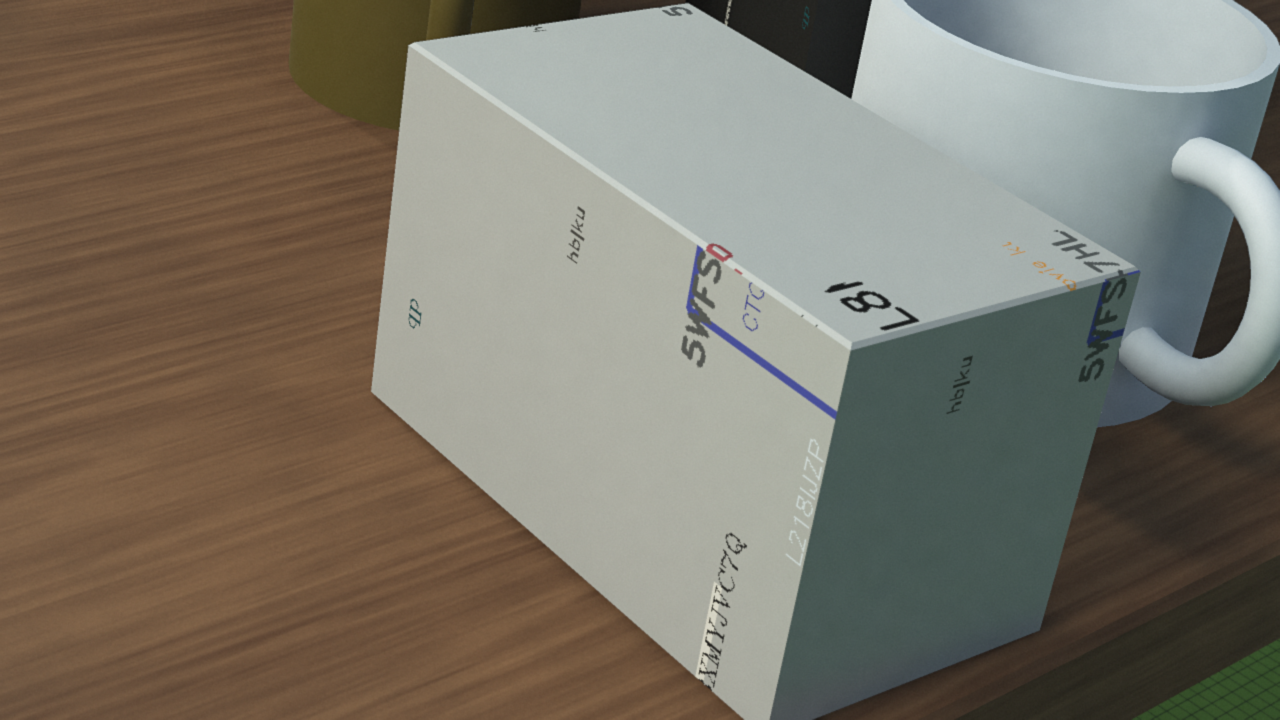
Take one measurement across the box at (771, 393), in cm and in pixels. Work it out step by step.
True size ≈ 14.4 cm
Endpoints: (395, 172), (1058, 562)
Size in the image = √((1058 − 395)² + (562 − 172)²) = 769 px
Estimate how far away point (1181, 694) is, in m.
1.749
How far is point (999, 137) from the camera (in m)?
0.481
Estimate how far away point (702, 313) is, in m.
0.390
